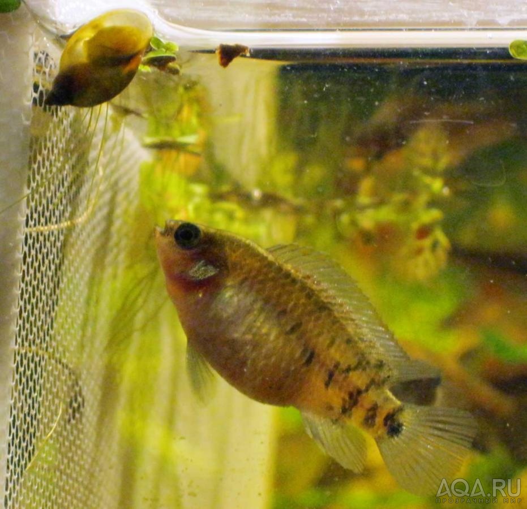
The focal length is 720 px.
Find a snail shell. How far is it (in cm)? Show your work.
Position in the image: (101, 59)
Edges: (51, 105), (144, 14)
Span in the image = sqrt((144 - 51)^2 + (105 - 14)^2) = 130 px
Actual span ≈ 1.4 cm
Depth = focal length * actual span / span in the image = 720 * 1.4 / 130 = 7.8 cm
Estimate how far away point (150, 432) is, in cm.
10.6
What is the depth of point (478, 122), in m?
0.110
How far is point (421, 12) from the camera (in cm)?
9.8
